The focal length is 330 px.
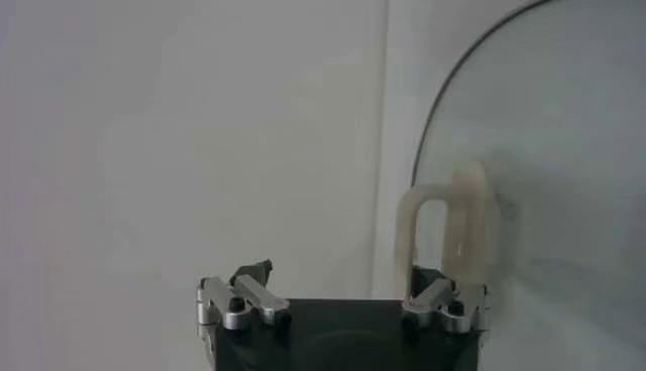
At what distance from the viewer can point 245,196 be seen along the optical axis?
458mm

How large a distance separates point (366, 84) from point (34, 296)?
544 mm

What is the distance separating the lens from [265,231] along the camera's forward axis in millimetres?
473

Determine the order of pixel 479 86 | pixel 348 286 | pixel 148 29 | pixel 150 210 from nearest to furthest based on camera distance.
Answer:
1. pixel 479 86
2. pixel 148 29
3. pixel 150 210
4. pixel 348 286

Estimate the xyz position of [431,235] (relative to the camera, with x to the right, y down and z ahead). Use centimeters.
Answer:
(9.5, 4.3, 29.4)

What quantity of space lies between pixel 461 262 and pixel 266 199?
0.964 feet

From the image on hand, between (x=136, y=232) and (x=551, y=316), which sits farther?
(x=136, y=232)

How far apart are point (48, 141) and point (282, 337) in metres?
0.446

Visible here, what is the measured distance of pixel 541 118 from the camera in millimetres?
171

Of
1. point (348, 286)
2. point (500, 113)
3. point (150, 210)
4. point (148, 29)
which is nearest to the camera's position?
point (500, 113)

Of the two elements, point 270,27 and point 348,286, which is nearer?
point 270,27

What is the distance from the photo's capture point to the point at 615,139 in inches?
5.23

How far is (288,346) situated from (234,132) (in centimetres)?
35.2

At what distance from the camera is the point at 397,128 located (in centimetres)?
38.5

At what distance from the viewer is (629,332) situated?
0.128m

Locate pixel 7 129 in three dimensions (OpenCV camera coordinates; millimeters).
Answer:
(-389, -70, 404)

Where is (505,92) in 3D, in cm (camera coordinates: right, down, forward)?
(10.9, -5.7, 19.9)

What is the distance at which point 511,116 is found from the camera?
0.194m

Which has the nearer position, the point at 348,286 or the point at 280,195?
the point at 280,195

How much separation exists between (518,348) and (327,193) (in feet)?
1.027

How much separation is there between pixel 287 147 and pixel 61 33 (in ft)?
0.971

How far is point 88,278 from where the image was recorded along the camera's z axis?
0.461m

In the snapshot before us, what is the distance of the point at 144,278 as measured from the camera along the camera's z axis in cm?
47.1
